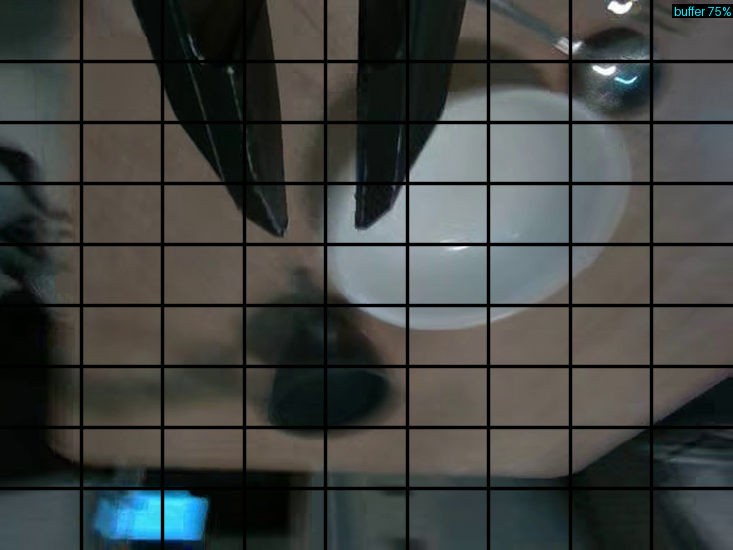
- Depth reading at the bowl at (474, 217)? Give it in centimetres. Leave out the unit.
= 29.5
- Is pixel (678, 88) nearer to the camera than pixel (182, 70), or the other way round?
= pixel (182, 70)
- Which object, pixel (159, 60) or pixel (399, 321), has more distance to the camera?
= pixel (399, 321)
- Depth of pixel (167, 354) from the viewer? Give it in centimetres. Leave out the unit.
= 38.5
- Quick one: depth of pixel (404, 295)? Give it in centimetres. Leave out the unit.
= 30.4
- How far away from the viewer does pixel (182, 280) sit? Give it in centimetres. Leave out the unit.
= 32.3
